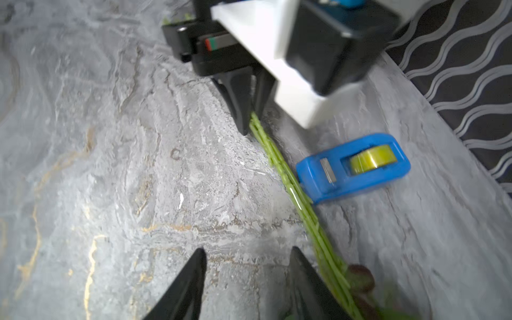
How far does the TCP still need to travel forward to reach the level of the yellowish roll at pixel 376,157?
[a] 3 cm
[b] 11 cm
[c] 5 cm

b

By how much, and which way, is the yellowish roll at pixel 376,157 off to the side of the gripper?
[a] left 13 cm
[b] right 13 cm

b

